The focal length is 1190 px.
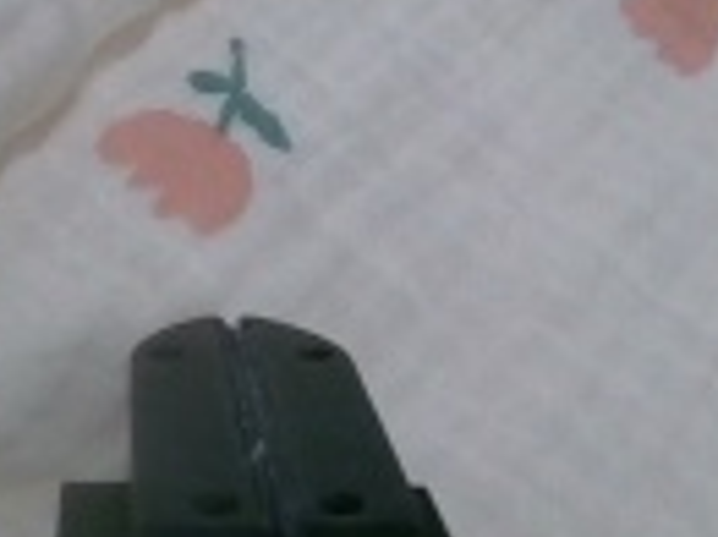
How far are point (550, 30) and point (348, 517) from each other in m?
0.114

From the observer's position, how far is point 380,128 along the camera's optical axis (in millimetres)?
147

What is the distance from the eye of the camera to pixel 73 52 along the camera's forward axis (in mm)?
123

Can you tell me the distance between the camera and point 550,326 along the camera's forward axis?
0.446 ft

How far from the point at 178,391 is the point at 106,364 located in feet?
0.043

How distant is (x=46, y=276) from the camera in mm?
105

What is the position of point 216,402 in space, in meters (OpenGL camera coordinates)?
(-0.011, -0.010, -0.089)

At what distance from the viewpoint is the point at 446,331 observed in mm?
128

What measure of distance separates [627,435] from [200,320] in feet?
0.163

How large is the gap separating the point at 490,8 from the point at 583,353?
0.195ft

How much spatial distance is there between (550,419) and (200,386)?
4.7 cm

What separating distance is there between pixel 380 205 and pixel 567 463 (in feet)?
0.114

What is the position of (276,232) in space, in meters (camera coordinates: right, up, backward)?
(-0.009, 0.004, -0.126)

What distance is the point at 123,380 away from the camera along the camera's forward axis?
10.1 cm

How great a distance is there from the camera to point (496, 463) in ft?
0.389

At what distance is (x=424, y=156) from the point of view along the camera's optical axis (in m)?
0.147

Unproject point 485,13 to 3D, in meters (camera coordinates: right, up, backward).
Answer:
(0.016, 0.035, -0.173)

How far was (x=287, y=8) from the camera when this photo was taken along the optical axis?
15.4 centimetres
